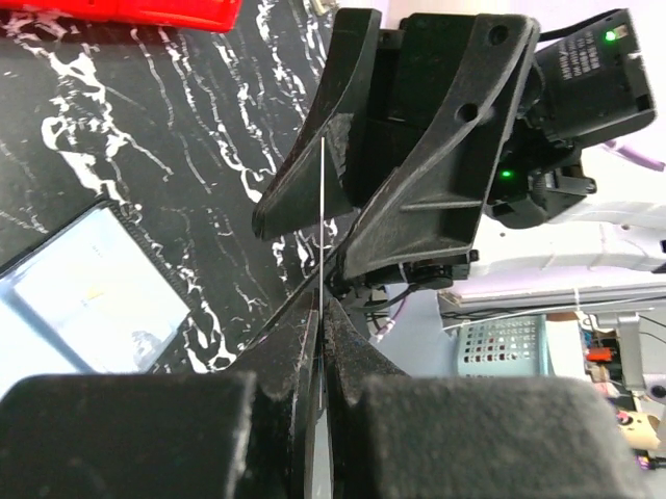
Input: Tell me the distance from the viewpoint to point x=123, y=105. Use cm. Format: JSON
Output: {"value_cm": 29}
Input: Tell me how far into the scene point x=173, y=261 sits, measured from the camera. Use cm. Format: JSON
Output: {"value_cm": 30}
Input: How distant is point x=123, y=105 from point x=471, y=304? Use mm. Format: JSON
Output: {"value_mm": 712}
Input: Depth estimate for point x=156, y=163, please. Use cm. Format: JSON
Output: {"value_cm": 31}
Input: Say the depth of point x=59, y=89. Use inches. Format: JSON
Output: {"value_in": 10}
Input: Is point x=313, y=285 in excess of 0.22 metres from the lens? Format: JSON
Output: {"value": true}
